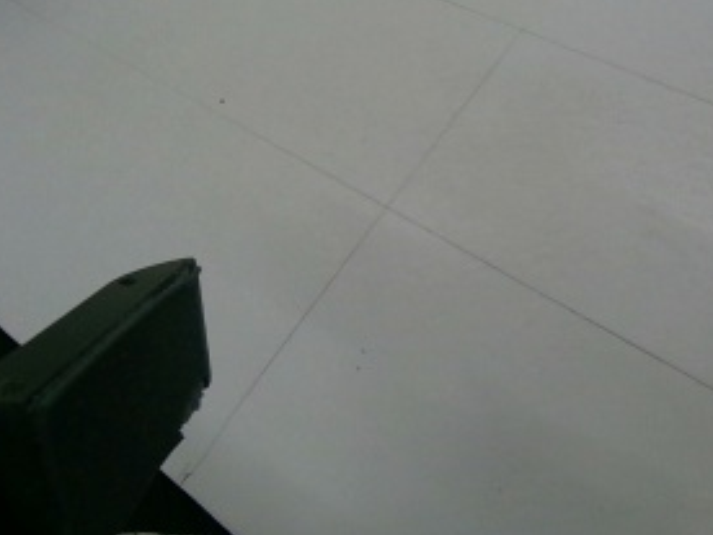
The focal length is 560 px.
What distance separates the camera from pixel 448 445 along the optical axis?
164 mm

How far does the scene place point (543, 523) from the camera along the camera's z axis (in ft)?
0.491

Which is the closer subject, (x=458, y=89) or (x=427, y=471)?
(x=427, y=471)

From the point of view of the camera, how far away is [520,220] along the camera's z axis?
0.605 feet

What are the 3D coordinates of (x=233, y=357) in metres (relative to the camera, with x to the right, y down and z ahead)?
(-0.039, 0.029, 0.191)

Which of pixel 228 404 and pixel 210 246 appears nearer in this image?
pixel 228 404

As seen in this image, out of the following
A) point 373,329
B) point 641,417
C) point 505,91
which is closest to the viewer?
point 641,417

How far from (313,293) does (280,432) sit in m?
0.045

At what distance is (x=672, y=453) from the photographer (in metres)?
0.148

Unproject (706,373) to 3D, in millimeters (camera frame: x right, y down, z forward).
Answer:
(102, 31, 153)

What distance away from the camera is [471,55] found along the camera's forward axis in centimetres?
21.5

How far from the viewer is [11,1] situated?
292 millimetres

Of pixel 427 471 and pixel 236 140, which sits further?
pixel 236 140

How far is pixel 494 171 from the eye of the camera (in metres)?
0.194

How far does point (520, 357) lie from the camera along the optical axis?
168 millimetres

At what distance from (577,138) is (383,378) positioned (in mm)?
107

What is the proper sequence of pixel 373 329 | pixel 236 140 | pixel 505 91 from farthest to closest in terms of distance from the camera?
pixel 236 140, pixel 505 91, pixel 373 329

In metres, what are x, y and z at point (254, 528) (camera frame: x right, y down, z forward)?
(-0.029, 0.075, 0.169)

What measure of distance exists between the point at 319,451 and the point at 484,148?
0.116 meters

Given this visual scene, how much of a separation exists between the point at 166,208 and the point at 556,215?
0.471 feet

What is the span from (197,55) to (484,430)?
0.640 ft

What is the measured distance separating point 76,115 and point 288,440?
170mm

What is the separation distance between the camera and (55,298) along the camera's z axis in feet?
0.714
